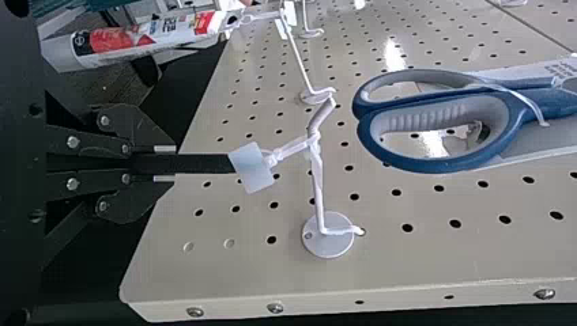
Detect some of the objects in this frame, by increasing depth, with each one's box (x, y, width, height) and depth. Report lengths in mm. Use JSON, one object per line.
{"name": "blue-handled scissors", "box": [352, 69, 225, 105], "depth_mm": 118}
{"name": "white wire hook", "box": [280, 8, 56, 97], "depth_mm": 309}
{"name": "white wire hook", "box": [299, 0, 25, 39], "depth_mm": 438}

